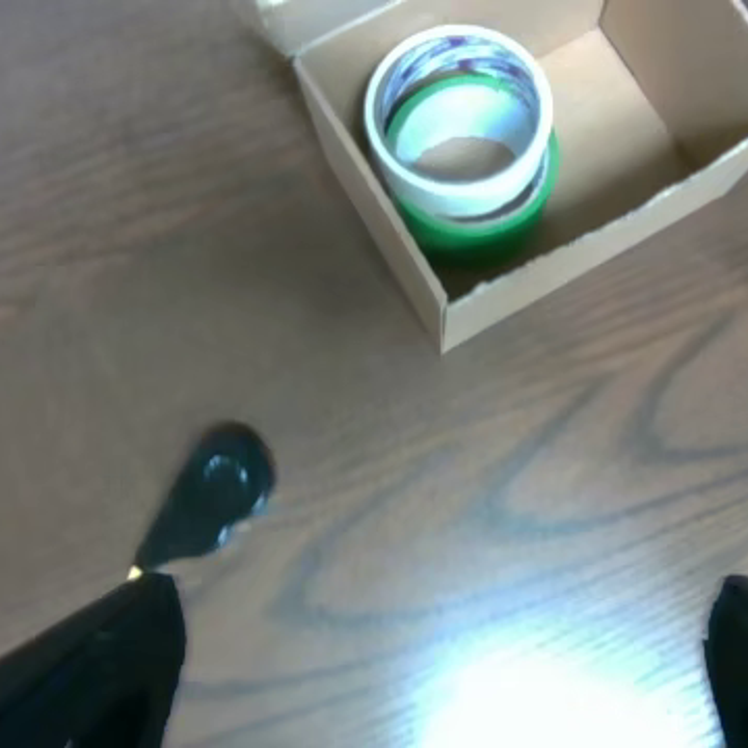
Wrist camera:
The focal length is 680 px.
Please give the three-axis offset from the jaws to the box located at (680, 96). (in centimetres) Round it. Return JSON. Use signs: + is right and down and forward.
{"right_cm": 13, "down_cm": -5, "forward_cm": 33}

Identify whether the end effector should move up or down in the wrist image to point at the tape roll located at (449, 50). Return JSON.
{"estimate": "up"}

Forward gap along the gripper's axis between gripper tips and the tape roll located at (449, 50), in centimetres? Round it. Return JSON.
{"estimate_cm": 29}

